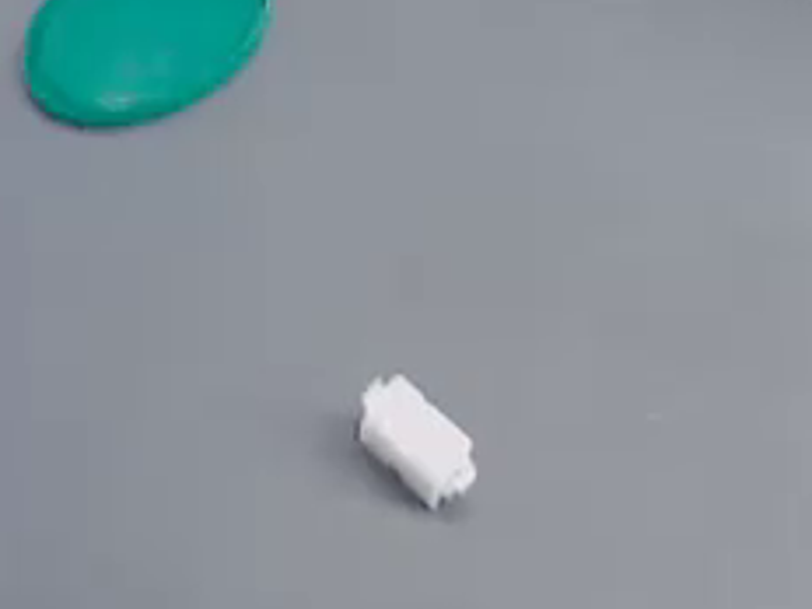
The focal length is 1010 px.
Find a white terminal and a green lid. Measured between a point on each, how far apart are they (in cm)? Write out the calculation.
White terminal: at (421, 446), depth ≈ 21.4 cm
Green lid: at (145, 29), depth ≈ 25.9 cm
Offset across the image ≈ 16.0 cm
Depth offset = 25.9 - 21.4 = 4.5 cm
Total distance = √(offset across the image² + depth offset²) = √(16.0² + 4.5²) = 16.6 cm
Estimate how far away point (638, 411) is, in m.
0.248
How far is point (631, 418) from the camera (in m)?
0.247
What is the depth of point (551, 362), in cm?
24.8
